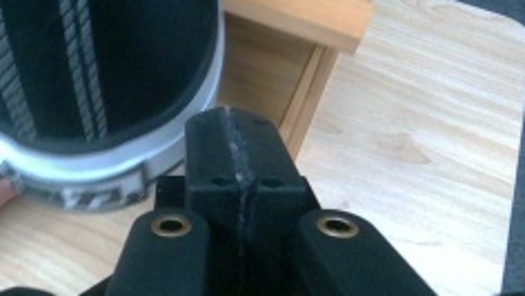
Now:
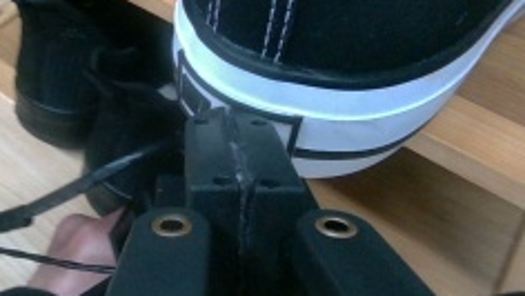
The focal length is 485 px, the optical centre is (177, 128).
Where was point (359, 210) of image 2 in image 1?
hidden
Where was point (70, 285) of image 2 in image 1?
out of view
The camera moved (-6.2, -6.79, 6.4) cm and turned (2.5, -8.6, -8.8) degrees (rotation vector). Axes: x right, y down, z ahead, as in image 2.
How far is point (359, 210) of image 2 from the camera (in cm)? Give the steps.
Same point in image 1: hidden, so can't triangulate
Depth ≈ 32.7 cm
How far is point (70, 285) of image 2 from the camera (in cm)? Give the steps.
Same point in image 1: out of view, so can't triangulate
Depth ≈ 22.7 cm
